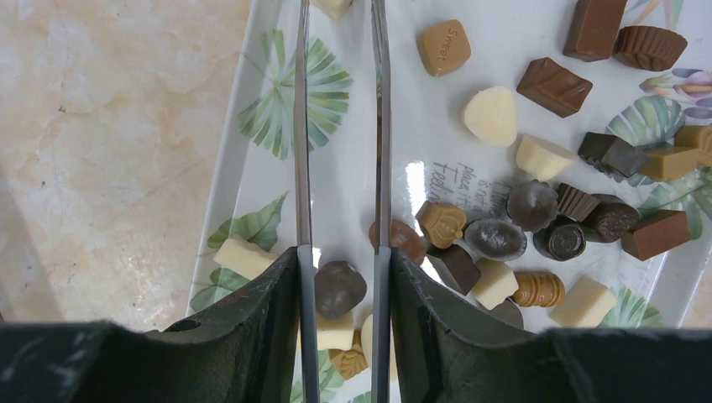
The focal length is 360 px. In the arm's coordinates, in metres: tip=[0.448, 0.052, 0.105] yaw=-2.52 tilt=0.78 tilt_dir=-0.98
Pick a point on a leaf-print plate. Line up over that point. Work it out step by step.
Leaf-print plate: pixel (461, 172)
Spot straight below the gripper: (344, 226)
Error right in the image ≈ 0.072 m
Error up in the image ≈ 0.033 m
Image right, in the arm's axes = (cos(yaw), sin(yaw)) = (cos(-2.52), sin(-2.52)) = (-0.813, -0.582)
Image up, in the arm's axes = (-sin(yaw), cos(yaw)) = (0.582, -0.813)
Move = error right × image right + error up × image up = 0.072 × (-0.813, -0.582) + 0.033 × (0.582, -0.813) = (-0.039, -0.069) m
New position = tip + move = (0.448, 0.052) + (-0.039, -0.069) = (0.409, -0.017) m
Length of the move = √((-0.039)² + (-0.069)²) = 0.079 m
Lined up before the move (within 0.02 m)? 0.079 ≥ 0.02, so no
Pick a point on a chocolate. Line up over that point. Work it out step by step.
Chocolate: pixel (550, 84)
Spot straight below the gripper: (344, 226)
Error right in the image ≈ 0.116 m
Error up in the image ≈ 0.084 m
Image right, in the arm's axes = (cos(yaw), sin(yaw)) = (cos(-2.52), sin(-2.52)) = (-0.813, -0.582)
Image up, in the arm's axes = (-sin(yaw), cos(yaw)) = (0.582, -0.813)
Move = error right × image right + error up × image up = 0.116 × (-0.813, -0.582) + 0.084 × (0.582, -0.813) = (-0.045, -0.136) m
New position = tip + move = (0.448, 0.052) + (-0.045, -0.136) = (0.403, -0.084) m
Length of the move = √((-0.045)² + (-0.136)²) = 0.143 m
Lined up before the move (within 0.02 m)? 0.143 ≥ 0.02, so no
